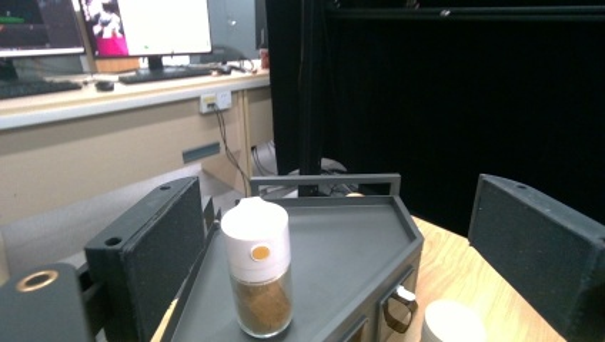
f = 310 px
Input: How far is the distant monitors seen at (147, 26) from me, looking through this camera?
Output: That's 1726 mm.
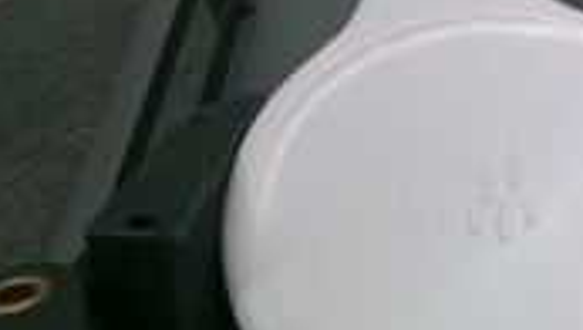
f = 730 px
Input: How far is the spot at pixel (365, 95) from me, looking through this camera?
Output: That's 93 mm.
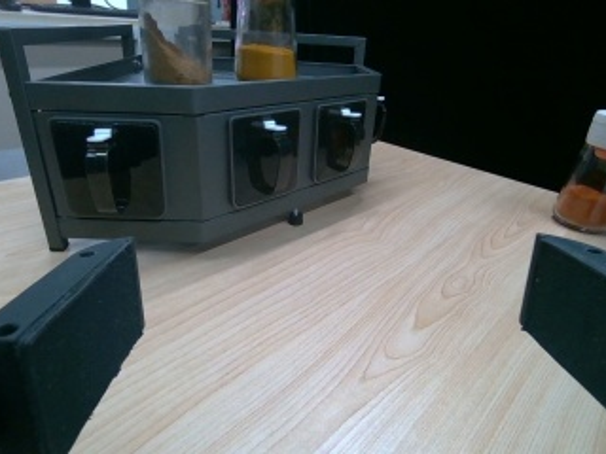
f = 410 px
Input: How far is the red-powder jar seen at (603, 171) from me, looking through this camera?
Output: That's 447 mm.
